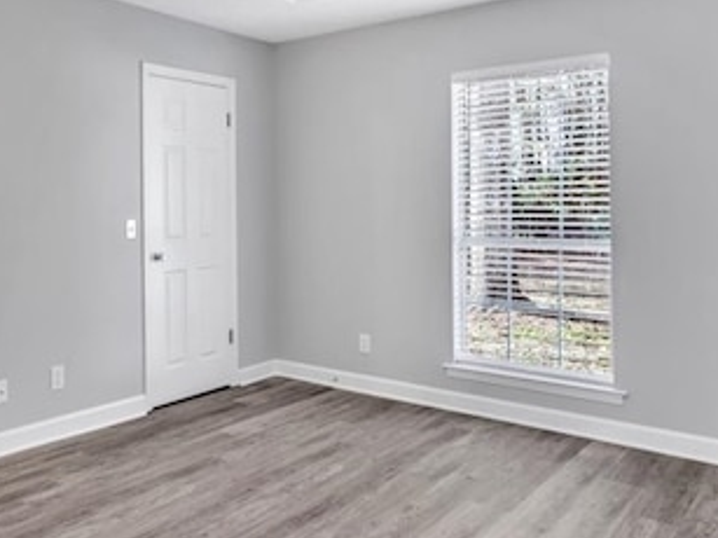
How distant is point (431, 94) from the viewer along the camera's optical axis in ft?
15.7

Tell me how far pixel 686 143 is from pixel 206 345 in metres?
3.05

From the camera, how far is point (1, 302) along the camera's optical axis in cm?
359

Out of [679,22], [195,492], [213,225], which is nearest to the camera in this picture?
[195,492]

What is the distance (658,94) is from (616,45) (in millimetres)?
348

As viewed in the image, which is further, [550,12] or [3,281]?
[550,12]

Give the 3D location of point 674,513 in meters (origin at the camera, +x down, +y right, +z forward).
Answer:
(0.99, 1.26, 3.47)

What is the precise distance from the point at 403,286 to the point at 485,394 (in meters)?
0.82

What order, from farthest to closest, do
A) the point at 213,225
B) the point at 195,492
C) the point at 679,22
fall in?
1. the point at 213,225
2. the point at 679,22
3. the point at 195,492

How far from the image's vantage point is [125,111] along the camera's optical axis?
13.9ft

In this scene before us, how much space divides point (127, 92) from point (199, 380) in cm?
196

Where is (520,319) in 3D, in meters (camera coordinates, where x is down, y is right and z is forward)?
(0.28, 0.91, 4.67)

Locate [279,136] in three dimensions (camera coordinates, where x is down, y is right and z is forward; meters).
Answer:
(-0.99, -0.60, 5.48)

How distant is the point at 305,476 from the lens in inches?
144

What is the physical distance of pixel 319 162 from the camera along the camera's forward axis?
5.30 m

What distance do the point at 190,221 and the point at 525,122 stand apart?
216 cm

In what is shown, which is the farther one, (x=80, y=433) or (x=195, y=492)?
(x=80, y=433)

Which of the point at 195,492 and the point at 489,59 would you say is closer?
the point at 195,492

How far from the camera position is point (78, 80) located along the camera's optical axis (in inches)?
154

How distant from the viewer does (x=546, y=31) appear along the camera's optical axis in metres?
4.37

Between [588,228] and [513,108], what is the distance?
0.81 meters

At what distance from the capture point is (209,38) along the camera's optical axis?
4.84 m

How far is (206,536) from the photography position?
295 cm
